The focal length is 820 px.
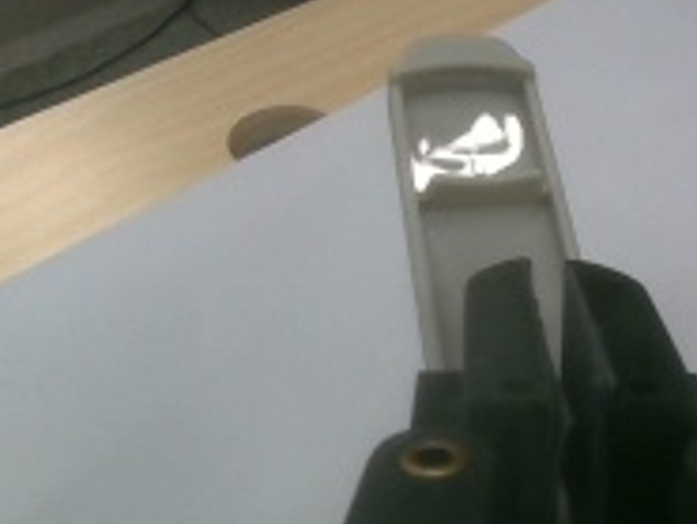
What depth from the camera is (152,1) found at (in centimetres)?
169.2

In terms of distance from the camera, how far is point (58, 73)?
1529 mm

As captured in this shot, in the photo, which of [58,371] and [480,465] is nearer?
[480,465]

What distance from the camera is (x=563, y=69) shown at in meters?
0.37

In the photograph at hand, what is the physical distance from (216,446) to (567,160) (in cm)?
17.8

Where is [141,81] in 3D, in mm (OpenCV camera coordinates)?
(-93, -83, 394)

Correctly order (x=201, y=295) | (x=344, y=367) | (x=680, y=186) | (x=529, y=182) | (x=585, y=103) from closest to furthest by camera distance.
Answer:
(x=529, y=182) → (x=344, y=367) → (x=201, y=295) → (x=680, y=186) → (x=585, y=103)

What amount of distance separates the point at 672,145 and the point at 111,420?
23.9 centimetres

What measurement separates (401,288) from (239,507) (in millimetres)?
91

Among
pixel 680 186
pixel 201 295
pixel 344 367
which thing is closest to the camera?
pixel 344 367

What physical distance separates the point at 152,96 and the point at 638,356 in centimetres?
33.4

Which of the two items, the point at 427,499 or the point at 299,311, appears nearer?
the point at 427,499

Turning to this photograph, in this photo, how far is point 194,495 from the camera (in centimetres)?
22.7

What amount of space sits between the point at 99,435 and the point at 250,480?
0.04 meters

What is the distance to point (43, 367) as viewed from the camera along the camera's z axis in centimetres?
25.7

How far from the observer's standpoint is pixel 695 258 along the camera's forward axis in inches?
11.22

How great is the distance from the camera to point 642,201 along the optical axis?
306 mm

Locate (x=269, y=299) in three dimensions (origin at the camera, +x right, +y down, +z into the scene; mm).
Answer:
(-25, 12, 275)

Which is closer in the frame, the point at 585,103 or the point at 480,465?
the point at 480,465

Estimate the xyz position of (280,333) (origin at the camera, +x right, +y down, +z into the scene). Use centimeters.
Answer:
(-2.0, 2.3, 26.5)

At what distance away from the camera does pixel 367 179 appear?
0.32 m

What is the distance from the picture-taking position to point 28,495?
22.8 centimetres

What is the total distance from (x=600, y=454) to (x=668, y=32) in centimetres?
36.4
